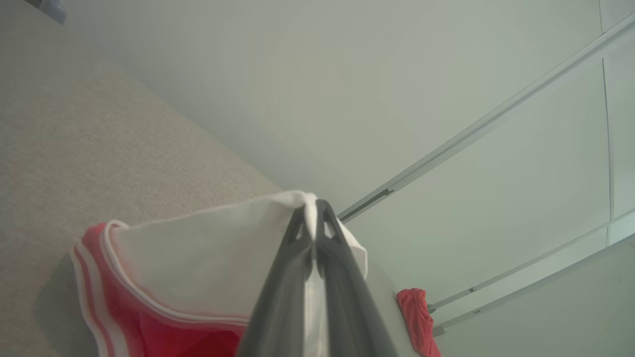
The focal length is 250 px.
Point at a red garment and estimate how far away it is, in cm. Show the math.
Pixel: (411, 296)
Opposite edges: (408, 327), (433, 320)
Apparent size = √((433 - 408)² + (327 - 320)²) = 26 px
True size ≈ 6.0 cm
Distance = focal length · true size / apparent size = 250 · 6.0 / 26 = 57.7 cm
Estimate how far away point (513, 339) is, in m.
1.13
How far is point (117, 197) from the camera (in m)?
0.22
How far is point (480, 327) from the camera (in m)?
1.25
